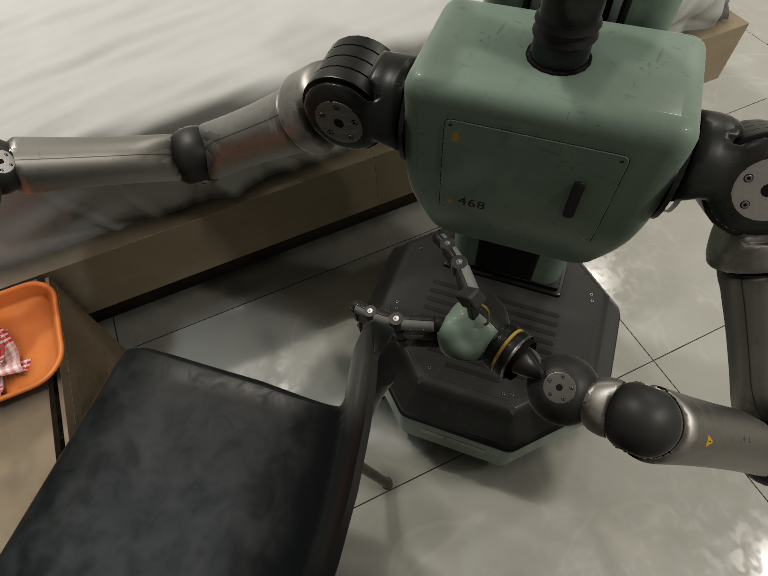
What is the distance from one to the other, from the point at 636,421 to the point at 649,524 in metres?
0.755

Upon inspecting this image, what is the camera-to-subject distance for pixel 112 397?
0.790 metres

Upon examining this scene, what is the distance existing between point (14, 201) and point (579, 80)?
36.63 inches

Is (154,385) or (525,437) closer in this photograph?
(154,385)

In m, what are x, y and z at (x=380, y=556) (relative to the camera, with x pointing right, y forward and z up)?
(-0.007, 1.068, -0.552)

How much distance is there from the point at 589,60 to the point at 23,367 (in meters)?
0.966

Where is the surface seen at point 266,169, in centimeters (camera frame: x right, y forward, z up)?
(-24.4, 107.8, 24.6)

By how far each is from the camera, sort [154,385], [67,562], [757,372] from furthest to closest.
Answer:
[154,385] > [67,562] > [757,372]

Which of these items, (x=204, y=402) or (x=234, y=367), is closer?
(x=204, y=402)

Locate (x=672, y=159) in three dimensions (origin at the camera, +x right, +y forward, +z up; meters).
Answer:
(0.285, 0.513, 0.127)

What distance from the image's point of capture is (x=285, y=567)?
64.6cm

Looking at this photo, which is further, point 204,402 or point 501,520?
point 501,520

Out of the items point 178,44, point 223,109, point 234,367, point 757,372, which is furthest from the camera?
point 234,367

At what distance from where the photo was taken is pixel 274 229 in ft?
3.825

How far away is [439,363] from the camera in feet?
3.330

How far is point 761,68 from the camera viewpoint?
1838mm

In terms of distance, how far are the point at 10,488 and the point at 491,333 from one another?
751 mm

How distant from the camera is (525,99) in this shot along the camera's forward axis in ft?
1.728

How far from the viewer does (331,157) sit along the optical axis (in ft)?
3.687

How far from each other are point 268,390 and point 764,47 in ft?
7.159

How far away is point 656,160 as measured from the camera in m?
0.520

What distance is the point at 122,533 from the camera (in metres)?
0.694

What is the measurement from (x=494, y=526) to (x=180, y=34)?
47.03 inches
